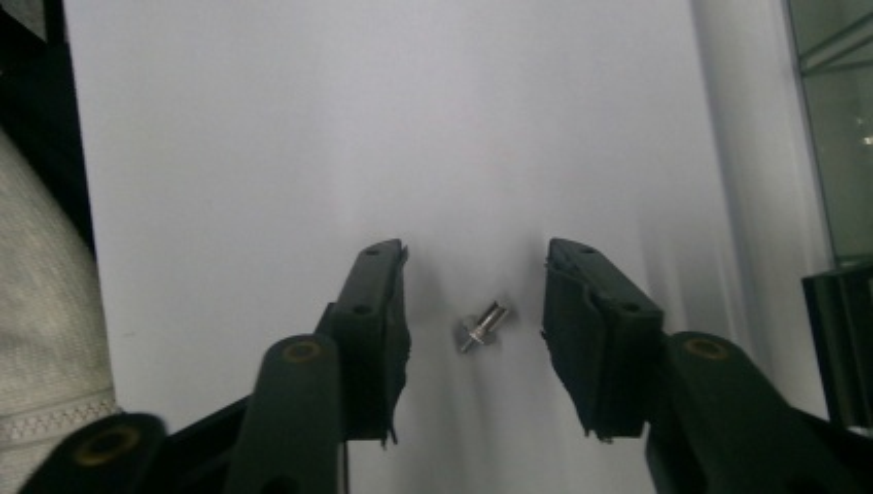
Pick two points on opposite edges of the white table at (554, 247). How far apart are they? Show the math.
True size ≈ 18.2 cm
Endpoints: (97, 247), (824, 247)
Apparent size = 824 - 97 = 727 px
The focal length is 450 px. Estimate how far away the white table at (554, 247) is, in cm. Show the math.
Depth = focal length * true size / apparent size = 450 * 18.2 / 727 = 11.3 cm
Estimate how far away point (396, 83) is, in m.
0.11
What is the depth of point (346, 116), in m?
0.11
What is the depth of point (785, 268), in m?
0.11
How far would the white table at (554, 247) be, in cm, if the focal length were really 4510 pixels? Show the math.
Depth = focal length * true size / apparent size = 4510 * 18.2 / 727 = 112.9 cm
